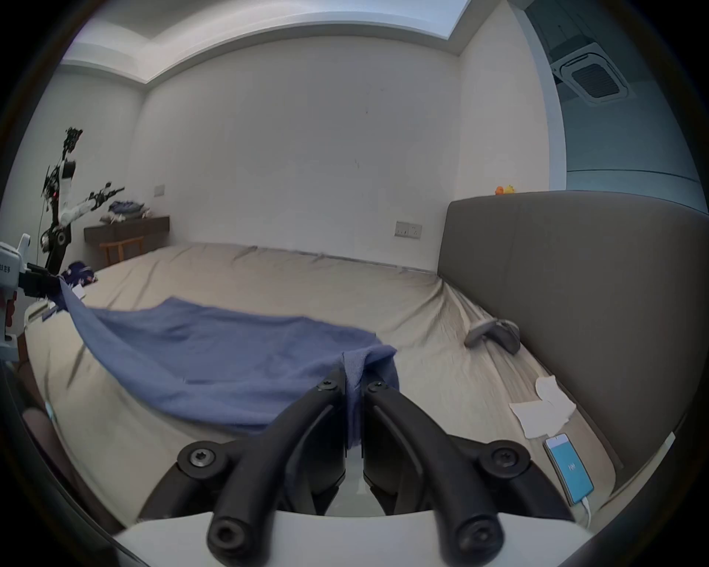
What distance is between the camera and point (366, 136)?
3.682ft

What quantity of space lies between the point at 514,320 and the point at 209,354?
84.2cm

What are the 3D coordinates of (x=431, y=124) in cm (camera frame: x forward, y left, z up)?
(106.6, -51.4, 106.2)

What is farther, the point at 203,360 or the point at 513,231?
the point at 513,231

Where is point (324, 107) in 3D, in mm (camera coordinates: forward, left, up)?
(1056, 202, 1164)

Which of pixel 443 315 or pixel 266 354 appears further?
pixel 443 315

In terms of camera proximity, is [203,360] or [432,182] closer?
[203,360]

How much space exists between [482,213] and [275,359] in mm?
970

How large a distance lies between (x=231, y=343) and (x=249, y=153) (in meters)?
1.357

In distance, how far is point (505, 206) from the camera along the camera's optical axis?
63.0 cm

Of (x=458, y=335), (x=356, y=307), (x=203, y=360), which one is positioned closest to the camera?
(x=203, y=360)

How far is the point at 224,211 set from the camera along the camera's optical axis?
1.281 metres

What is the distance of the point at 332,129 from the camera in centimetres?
111.1

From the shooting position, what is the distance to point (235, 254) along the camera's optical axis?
1119 millimetres

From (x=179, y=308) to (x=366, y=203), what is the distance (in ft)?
3.763

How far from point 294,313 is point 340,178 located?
3.249ft

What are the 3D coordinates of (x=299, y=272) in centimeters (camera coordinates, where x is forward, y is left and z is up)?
(95.7, 25.8, 5.5)

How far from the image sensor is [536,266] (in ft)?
1.532

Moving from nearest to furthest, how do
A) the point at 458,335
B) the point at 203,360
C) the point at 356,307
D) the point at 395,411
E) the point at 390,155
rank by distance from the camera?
the point at 395,411
the point at 203,360
the point at 458,335
the point at 356,307
the point at 390,155

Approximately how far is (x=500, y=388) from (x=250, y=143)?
177.2 cm

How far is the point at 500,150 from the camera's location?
0.693m

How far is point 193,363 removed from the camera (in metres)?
0.306

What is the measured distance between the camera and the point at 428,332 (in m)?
0.563
